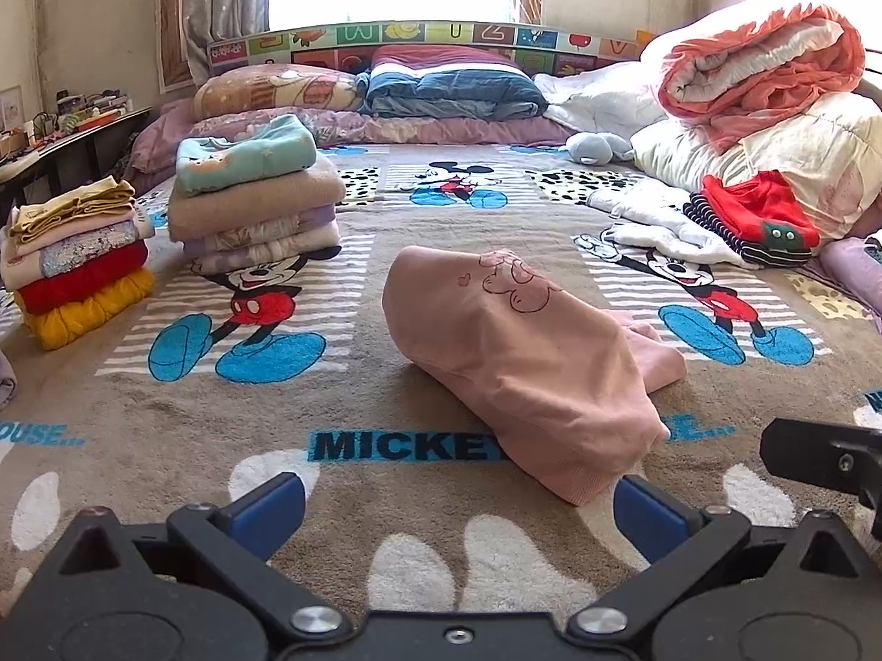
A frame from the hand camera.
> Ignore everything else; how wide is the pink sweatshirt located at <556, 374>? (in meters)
Around 0.124 meters, I'd say.
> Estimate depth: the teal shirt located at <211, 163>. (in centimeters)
Approximately 52.9 centimeters.
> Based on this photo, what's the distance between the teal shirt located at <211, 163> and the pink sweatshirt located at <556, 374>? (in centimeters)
Straight line: 50.8 centimeters.
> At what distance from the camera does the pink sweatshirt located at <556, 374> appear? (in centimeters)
Its depth is about 36.7 centimeters.
